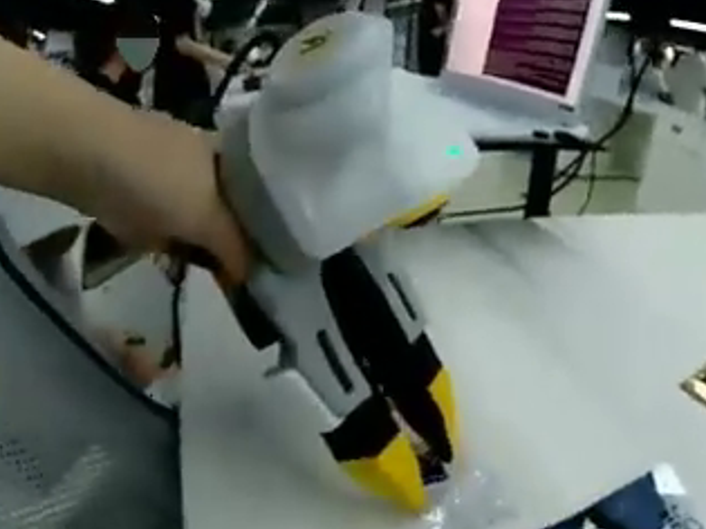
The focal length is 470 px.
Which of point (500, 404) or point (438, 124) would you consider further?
point (500, 404)

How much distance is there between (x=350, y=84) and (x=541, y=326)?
28.8cm

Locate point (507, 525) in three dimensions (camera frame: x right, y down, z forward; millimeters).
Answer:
(72, 126, 195)

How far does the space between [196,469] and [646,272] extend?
467 millimetres

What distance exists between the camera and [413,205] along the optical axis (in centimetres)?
15.1

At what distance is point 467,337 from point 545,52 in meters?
0.344

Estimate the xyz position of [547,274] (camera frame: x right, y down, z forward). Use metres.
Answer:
(0.186, 0.006, 0.432)

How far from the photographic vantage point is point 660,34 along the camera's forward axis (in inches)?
160.47

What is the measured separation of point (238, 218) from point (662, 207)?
116.43 inches

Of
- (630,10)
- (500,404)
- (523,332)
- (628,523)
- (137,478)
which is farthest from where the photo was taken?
(630,10)

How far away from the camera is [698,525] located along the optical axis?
0.168m

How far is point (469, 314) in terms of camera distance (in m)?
0.370

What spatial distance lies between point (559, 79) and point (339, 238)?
406 millimetres

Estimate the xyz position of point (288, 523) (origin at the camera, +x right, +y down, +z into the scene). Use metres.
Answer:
(-0.037, 0.124, 0.208)

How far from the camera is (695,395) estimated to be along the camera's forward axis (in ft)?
0.866

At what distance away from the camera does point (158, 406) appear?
0.900ft

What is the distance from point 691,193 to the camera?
217.6 centimetres

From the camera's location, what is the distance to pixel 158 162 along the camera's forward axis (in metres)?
0.175

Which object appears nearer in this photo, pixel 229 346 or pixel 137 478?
pixel 137 478

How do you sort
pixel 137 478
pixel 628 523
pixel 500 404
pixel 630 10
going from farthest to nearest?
pixel 630 10 > pixel 500 404 > pixel 137 478 > pixel 628 523

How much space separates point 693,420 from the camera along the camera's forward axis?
24.3 cm

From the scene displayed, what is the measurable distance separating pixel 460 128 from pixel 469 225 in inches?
15.58

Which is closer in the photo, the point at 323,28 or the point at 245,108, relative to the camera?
the point at 323,28
